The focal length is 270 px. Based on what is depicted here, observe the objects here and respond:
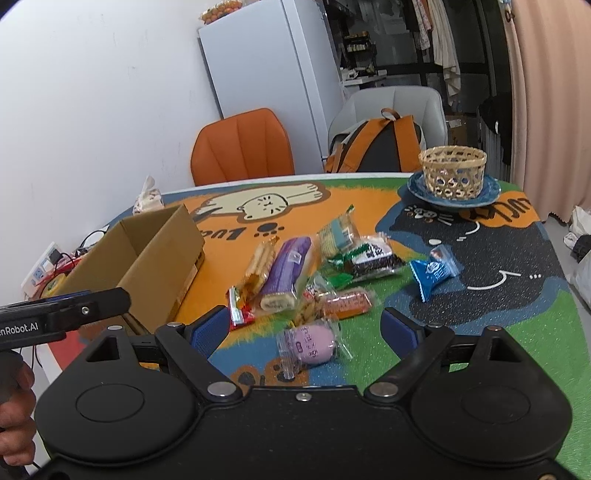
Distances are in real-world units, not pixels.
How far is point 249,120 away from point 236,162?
0.681 feet

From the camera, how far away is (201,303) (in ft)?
1.13

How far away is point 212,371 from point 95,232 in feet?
3.23

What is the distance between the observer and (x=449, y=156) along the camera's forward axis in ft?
1.41

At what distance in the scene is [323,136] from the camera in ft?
3.88

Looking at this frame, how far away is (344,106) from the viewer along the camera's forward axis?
0.97m

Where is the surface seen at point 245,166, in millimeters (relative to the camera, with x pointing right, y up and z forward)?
(-268, 360, 1236)

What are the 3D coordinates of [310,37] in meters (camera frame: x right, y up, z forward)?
(0.033, 0.921, 0.986)

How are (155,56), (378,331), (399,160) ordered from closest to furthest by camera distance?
(378,331) < (399,160) < (155,56)

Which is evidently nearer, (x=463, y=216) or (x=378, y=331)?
(x=378, y=331)

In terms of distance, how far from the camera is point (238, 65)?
3.561 feet

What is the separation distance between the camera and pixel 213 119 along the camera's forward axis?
1.26 meters

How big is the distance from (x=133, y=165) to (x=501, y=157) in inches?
77.89

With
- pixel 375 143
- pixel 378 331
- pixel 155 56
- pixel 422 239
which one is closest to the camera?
pixel 378 331

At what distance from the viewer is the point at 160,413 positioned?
0.04 m

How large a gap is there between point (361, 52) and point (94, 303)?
3.31 m

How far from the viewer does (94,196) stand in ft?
2.54

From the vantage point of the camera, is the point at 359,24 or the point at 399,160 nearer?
the point at 399,160

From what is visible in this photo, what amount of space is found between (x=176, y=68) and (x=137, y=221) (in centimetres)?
102.5

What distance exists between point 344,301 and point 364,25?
3.41 metres

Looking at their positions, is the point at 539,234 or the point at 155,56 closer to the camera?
the point at 539,234

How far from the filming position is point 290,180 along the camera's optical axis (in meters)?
0.65

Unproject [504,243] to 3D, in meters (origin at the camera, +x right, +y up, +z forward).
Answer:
(0.270, 0.000, 0.299)
